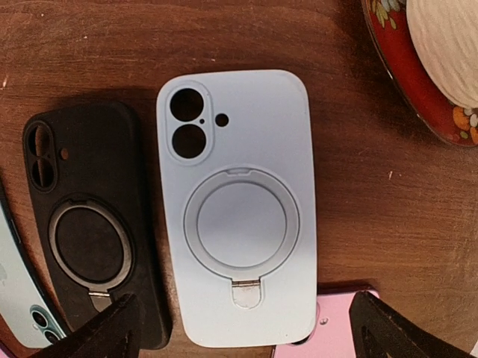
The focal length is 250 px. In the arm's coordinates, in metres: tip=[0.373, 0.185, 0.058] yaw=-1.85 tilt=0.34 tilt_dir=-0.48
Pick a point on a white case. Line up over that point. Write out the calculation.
White case: at (240, 201)
Where the gripper would land: (242, 280)
Gap right in the image ≈ 0.000 m
Gap up in the image ≈ 0.041 m
Image right, in the arm's axes = (cos(yaw), sin(yaw)) = (cos(-1.85), sin(-1.85)) = (-0.276, -0.961)
Image up, in the arm's axes = (-sin(yaw), cos(yaw)) = (0.961, -0.276)
Move = gap right · image right + gap up · image up = 0.000 · (-0.276, -0.961) + 0.041 · (0.961, -0.276) = (0.039, -0.011) m
Goal = tip + move = (0.373, 0.185) + (0.039, -0.011) = (0.412, 0.174) m
Length of the move = √(0.039² + (-0.011)²) = 0.041 m
Already lined up (within 0.02 m)? 0.041 ≥ 0.02, so no
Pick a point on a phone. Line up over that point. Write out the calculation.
Phone: at (331, 341)
Where the gripper would land: (242, 280)
Gap right in the image ≈ 0.061 m
Gap up in the image ≈ -0.065 m
Image right, in the arm's axes = (cos(yaw), sin(yaw)) = (cos(-1.85), sin(-1.85)) = (-0.276, -0.961)
Image up, in the arm's axes = (-sin(yaw), cos(yaw)) = (0.961, -0.276)
Move = gap right · image right + gap up · image up = 0.061 · (-0.276, -0.961) + (-0.065) · (0.961, -0.276) = (-0.079, -0.041) m
Goal = tip + move = (0.373, 0.185) + (-0.079, -0.041) = (0.294, 0.144) m
Length of the move = √((-0.079)² + (-0.041)²) = 0.089 m
Already lined up (within 0.02 m)? 0.089 ≥ 0.02, so no
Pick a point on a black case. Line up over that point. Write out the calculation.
Black case: at (90, 198)
Where the gripper would land: (242, 280)
Gap right in the image ≈ -0.078 m
Gap up in the image ≈ 0.043 m
Image right, in the arm's axes = (cos(yaw), sin(yaw)) = (cos(-1.85), sin(-1.85)) = (-0.276, -0.961)
Image up, in the arm's axes = (-sin(yaw), cos(yaw)) = (0.961, -0.276)
Move = gap right · image right + gap up · image up = -0.078 · (-0.276, -0.961) + 0.043 · (0.961, -0.276) = (0.063, 0.063) m
Goal = tip + move = (0.373, 0.185) + (0.063, 0.063) = (0.436, 0.248) m
Length of the move = √(0.063² + 0.063²) = 0.089 m
Already lined up (within 0.02 m)? 0.089 ≥ 0.02, so no
